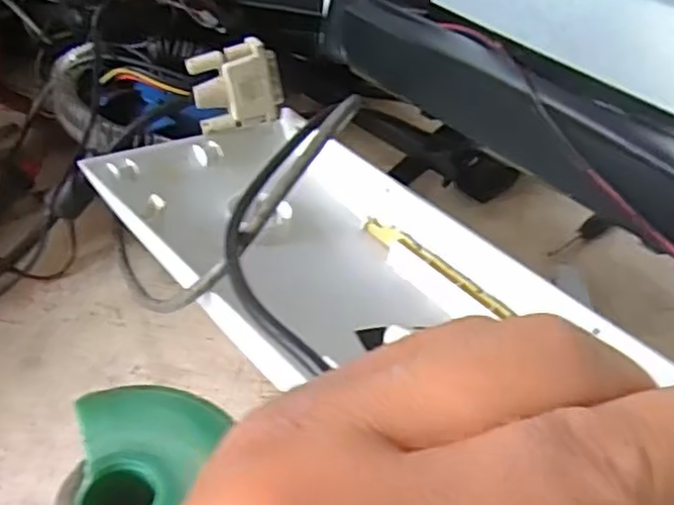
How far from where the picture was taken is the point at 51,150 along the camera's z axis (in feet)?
1.201

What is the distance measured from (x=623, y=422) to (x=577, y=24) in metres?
0.173

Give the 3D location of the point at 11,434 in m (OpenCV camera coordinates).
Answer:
(-0.123, 0.069, 0.260)

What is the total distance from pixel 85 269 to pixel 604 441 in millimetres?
285

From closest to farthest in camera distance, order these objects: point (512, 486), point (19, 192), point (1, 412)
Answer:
point (512, 486) → point (1, 412) → point (19, 192)

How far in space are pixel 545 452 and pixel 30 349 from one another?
0.828 feet

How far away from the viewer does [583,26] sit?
23.2cm

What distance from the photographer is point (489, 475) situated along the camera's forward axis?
8.9 cm

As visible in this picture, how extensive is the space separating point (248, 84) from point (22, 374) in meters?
0.157

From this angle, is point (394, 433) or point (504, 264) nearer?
point (394, 433)

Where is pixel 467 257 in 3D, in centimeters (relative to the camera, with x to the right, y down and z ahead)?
(5.6, 0.2, 29.4)

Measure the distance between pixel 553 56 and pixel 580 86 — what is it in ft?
0.050

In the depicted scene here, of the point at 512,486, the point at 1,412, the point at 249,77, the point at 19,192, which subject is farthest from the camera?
the point at 19,192

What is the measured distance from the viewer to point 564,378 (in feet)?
0.339

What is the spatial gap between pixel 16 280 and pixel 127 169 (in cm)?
7.7

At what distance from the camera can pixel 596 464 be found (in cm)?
9.2

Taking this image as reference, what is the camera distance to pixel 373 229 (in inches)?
12.70

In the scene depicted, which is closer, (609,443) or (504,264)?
(609,443)

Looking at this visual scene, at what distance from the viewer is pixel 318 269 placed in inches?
11.36

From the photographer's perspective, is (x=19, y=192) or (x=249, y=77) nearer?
(x=249, y=77)

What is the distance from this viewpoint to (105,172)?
0.953 feet

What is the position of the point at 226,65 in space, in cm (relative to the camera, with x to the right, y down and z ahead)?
(-5.0, -8.5, 31.3)

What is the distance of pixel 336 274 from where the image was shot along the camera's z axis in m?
0.290
